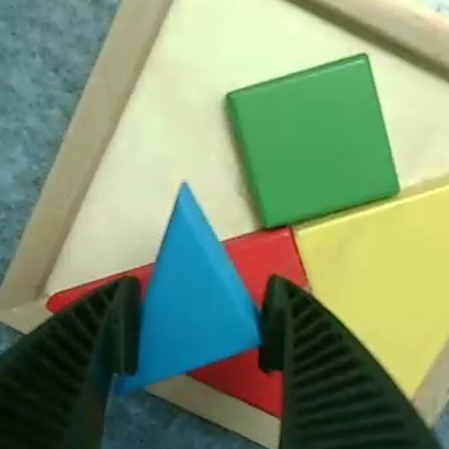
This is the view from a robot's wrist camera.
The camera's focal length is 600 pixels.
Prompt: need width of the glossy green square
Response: ~1.4 inches.

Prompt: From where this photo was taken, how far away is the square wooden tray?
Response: ~5.7 inches.

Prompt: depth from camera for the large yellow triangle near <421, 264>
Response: ~5.8 inches.

